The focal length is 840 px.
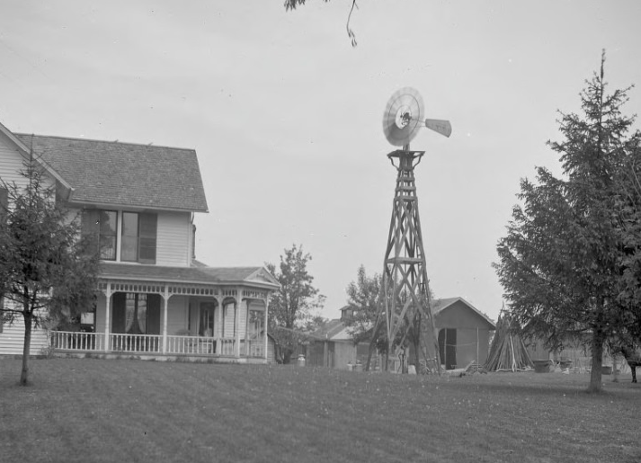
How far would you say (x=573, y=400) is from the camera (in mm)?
15180

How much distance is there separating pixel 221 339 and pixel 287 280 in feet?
61.5

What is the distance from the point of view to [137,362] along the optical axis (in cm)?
2127

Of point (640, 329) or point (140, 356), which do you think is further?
point (140, 356)

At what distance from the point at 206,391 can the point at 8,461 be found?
5714 millimetres

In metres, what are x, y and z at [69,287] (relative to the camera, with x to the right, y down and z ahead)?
(-4.30, 0.95, 14.20)

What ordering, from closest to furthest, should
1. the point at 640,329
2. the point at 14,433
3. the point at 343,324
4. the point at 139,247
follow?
1. the point at 14,433
2. the point at 640,329
3. the point at 139,247
4. the point at 343,324

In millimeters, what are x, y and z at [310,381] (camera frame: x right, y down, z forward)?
(-200, 3006, 16785)

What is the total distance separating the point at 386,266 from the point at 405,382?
919cm

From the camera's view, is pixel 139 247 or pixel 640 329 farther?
pixel 139 247

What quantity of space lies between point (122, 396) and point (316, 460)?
542 centimetres

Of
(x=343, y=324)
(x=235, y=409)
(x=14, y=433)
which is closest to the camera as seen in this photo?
(x=14, y=433)

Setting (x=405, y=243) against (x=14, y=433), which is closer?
(x=14, y=433)

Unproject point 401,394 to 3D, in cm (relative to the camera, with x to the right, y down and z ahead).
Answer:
(142, 287, 1488)

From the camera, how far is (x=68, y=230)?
574 inches

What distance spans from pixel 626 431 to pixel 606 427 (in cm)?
37

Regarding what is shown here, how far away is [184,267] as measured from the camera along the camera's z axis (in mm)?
25833

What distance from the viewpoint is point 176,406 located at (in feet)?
40.0

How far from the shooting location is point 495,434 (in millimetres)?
10603

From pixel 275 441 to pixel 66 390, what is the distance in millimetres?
5579

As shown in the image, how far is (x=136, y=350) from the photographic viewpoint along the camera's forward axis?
24209mm

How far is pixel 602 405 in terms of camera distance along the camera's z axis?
47.0 feet

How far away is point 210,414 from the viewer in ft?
37.9
